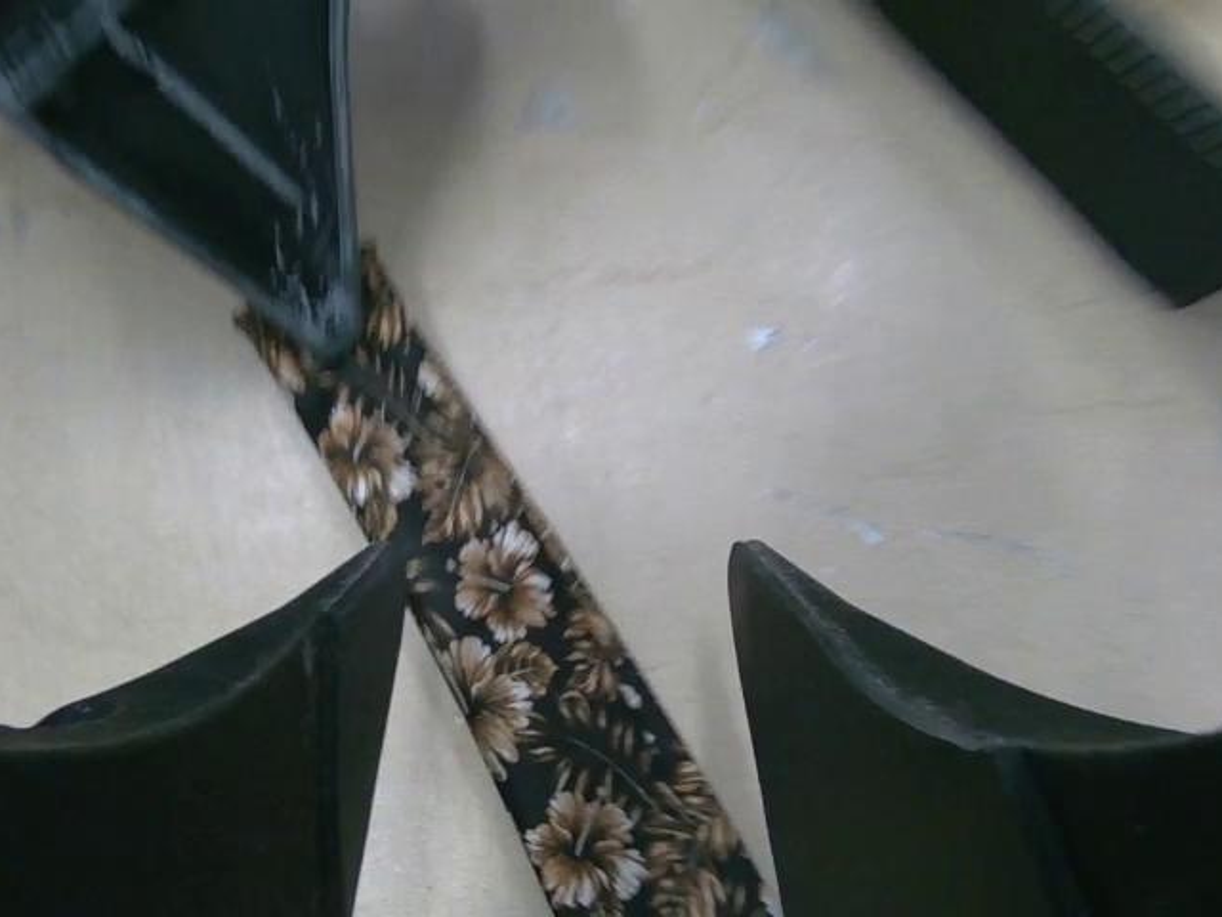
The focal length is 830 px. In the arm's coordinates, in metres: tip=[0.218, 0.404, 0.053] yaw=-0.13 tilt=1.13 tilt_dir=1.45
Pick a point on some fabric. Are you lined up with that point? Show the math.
Fabric: at (634, 851)
Spot straight below the gripper: (571, 581)
Offset right in the picture ≈ 0.013 m
Offset up in the picture ≈ -0.057 m
Picture right, in the arm's axes = (cos(yaw), sin(yaw)) = (cos(-0.13), sin(-0.13)) = (0.992, -0.130)
Picture up, in the arm's axes = (-sin(yaw), cos(yaw)) = (0.130, 0.992)
Move = offset right * picture right + offset up * picture up = 0.013 * (0.992, -0.130) + (-0.057) * (0.130, 0.992) = (0.005, -0.058) m
New position = tip + move = (0.218, 0.404) + (0.005, -0.058) = (0.223, 0.346) m
Length of the move = sqrt(0.005^2 + (-0.058)^2) = 0.058 m
Lined up (within 0.02 m)? 0.058 >= 0.02, so no
